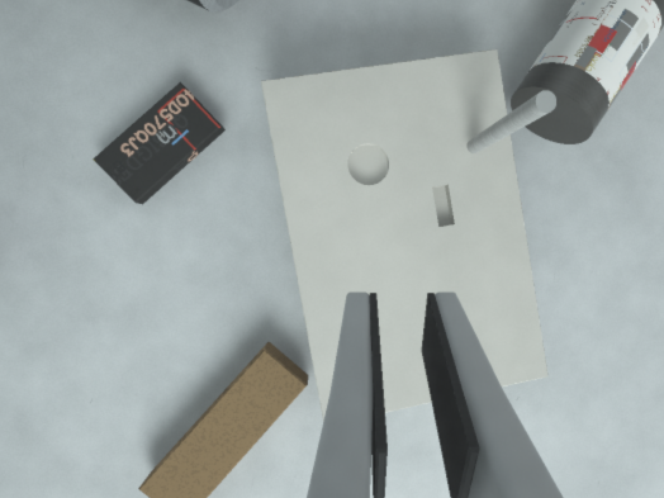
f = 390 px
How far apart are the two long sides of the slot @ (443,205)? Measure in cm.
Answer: About 0.8 cm.
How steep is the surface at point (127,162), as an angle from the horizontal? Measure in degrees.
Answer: About 0°.
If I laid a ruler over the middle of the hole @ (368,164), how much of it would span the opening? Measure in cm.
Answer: About 2.0 cm.
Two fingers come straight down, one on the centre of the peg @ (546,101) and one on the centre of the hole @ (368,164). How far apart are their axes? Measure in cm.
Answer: About 5.3 cm.
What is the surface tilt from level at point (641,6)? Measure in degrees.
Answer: About 2°.
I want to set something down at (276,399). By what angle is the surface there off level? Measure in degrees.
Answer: About 0°.
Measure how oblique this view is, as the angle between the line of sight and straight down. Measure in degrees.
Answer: About 2°.
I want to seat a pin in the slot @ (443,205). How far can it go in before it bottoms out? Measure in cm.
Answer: About 0.6 cm.
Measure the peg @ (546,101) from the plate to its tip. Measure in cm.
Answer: About 6.4 cm.
